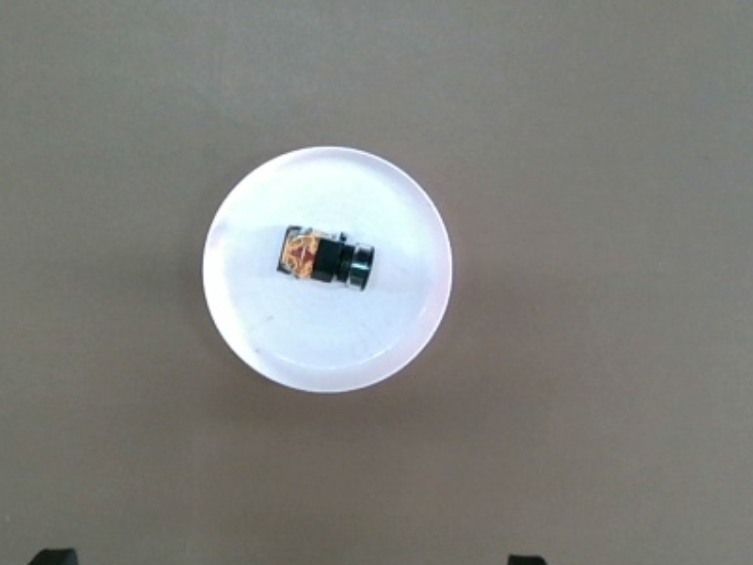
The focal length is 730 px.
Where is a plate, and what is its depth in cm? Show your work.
Pixel: (311, 334)
Endpoints: (204, 269), (450, 269)
Size in the image = 450 - 204 = 246 px
Physical size ≈ 18.4 cm
Distance = focal length × physical size / size in the image = 730 × 18.4 / 246 = 54.6 cm
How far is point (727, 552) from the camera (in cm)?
63.0
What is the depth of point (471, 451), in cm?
59.6
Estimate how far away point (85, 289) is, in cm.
55.1
